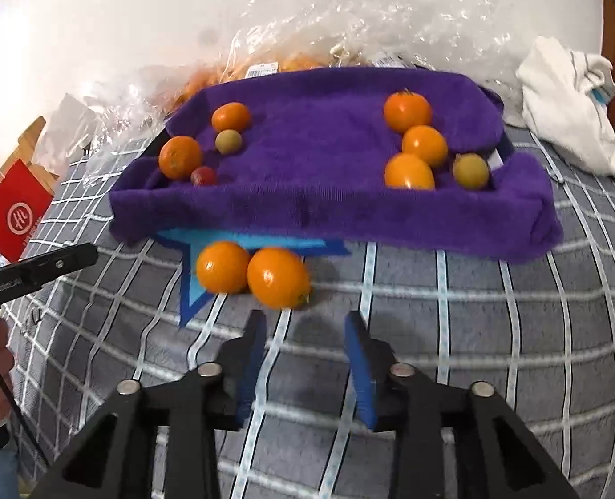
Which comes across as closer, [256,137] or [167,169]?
[167,169]

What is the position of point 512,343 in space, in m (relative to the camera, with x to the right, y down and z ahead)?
(0.108, 0.049, 0.108)

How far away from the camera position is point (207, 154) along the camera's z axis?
0.246 meters

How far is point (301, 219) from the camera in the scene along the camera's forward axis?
16.2 cm

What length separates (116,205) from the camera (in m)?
0.189

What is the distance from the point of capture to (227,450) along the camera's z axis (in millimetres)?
105

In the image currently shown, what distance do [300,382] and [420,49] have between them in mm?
392

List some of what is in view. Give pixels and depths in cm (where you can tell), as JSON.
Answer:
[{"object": "white cloth", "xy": [567, 97]}, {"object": "small green fruit", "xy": [229, 141], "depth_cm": 22.9}, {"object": "red box", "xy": [15, 213]}, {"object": "purple towel-lined tray", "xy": [336, 213], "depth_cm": 15.3}, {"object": "red fruit", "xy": [203, 176], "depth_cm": 20.0}]

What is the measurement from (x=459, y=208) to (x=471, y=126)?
0.397 ft

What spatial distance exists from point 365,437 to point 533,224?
0.145 meters

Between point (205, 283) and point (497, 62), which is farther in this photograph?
point (497, 62)

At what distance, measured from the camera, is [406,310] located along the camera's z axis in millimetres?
135

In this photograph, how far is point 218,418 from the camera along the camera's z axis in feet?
0.200

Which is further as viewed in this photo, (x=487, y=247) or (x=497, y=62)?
(x=497, y=62)

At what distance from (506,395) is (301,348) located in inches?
4.37

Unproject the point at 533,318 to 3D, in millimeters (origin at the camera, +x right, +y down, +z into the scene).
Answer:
(127, 39, 111)

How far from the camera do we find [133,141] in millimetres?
315

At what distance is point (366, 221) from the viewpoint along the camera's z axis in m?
0.151
